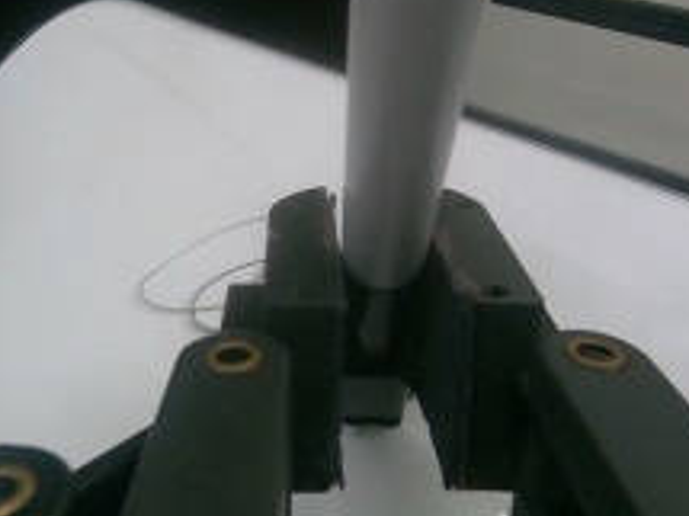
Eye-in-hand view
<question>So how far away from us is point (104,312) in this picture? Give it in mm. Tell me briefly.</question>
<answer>Point (104,312) lies at roughly 151 mm from the camera.</answer>
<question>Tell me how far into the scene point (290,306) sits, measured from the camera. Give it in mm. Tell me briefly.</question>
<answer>Point (290,306) has a depth from the camera of 78 mm.</answer>
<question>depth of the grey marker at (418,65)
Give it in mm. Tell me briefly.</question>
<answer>The camera sees the grey marker at (418,65) at a depth of 61 mm.</answer>
